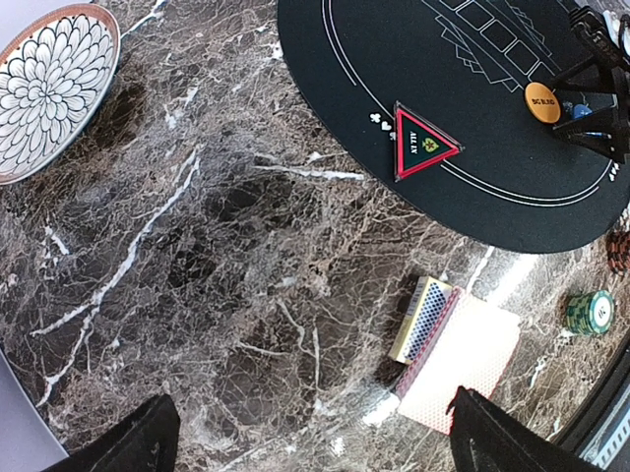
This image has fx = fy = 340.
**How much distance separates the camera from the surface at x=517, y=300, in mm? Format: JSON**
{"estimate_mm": 249}

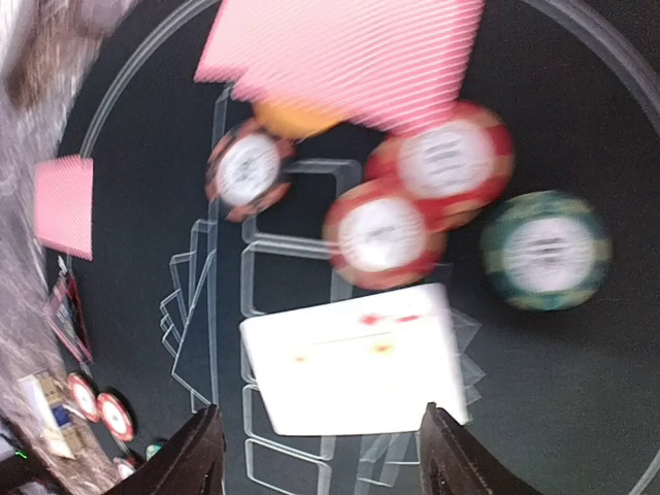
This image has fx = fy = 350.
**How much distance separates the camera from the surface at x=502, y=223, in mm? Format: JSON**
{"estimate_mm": 113}

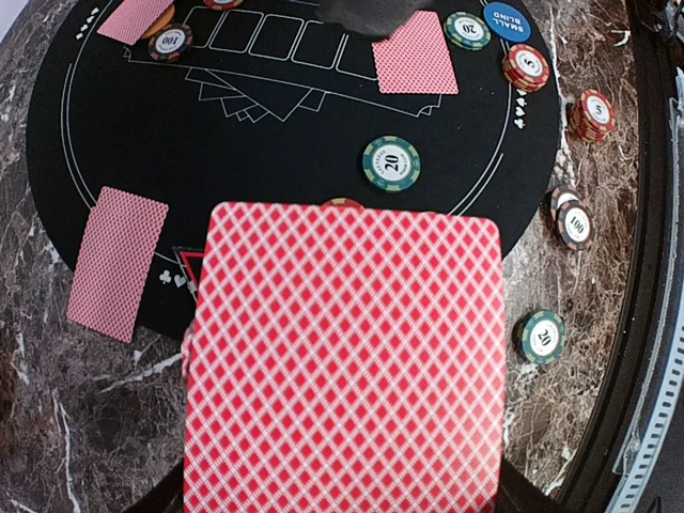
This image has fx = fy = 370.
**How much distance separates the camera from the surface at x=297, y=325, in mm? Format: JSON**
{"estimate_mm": 68}

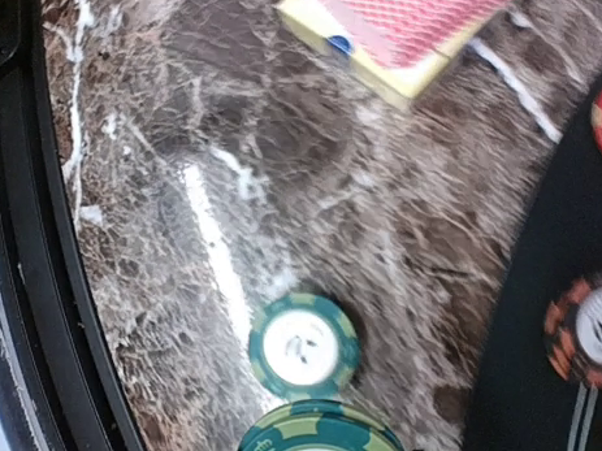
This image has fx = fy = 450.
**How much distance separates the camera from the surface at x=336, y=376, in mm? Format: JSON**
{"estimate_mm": 149}

